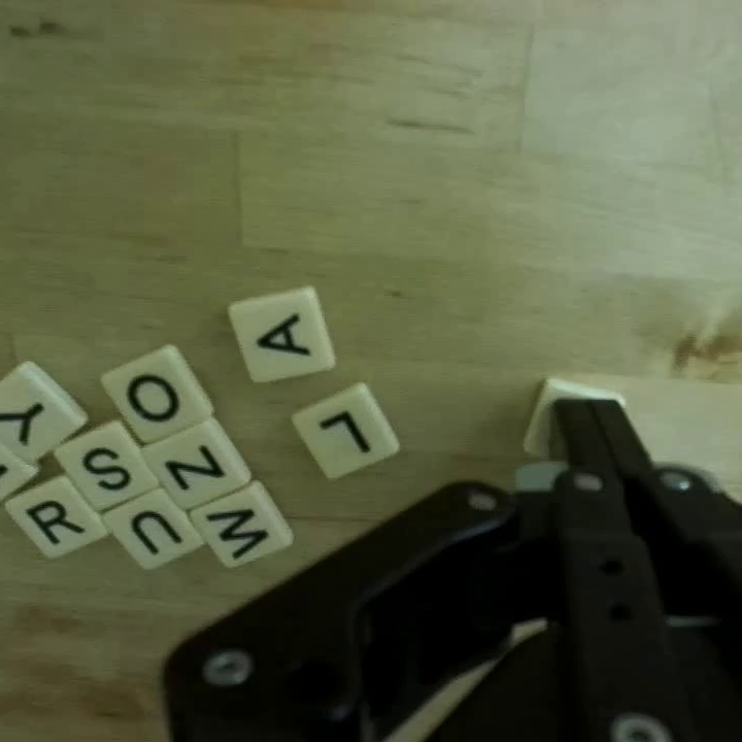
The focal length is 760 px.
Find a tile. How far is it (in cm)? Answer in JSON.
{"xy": [155, 390], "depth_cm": 16.7}
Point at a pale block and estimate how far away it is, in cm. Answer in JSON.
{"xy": [99, 457], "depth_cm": 17.3}
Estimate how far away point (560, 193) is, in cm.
15.3
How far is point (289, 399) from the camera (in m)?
0.17
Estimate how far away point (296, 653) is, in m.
0.09
